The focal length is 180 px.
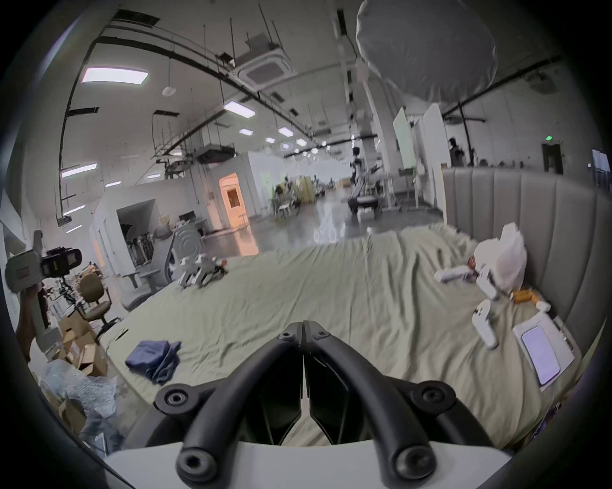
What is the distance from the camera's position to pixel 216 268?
1.076 meters

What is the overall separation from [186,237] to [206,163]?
18.468 feet

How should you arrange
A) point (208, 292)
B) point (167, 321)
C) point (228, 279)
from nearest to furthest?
point (167, 321), point (208, 292), point (228, 279)

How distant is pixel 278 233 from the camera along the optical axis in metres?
4.292

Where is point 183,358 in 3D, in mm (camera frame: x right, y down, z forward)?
(-400, 369, 422)

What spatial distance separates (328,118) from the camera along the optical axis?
6471mm

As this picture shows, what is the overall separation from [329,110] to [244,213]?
578.1 cm

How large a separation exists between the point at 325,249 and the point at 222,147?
284.06 inches

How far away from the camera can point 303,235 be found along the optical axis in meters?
3.553

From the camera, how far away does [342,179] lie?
7123 millimetres

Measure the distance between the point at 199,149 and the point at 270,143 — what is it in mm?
3059

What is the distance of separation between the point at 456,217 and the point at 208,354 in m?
1.288

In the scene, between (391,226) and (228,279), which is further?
(391,226)

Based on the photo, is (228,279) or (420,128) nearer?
(228,279)

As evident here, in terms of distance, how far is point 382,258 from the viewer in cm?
77.6

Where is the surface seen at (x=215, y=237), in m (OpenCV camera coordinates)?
(-3.443, -0.302, 6.335)

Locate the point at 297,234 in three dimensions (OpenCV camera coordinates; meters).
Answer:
(-0.173, -0.216, 3.708)

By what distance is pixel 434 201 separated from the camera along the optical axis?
2884 millimetres

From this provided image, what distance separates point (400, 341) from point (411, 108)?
721.7 centimetres

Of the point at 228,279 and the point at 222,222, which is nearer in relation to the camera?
the point at 228,279

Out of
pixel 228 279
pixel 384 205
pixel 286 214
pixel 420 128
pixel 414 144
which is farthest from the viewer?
pixel 286 214

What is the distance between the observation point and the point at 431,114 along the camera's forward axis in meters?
1.828

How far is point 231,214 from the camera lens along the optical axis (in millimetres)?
7310
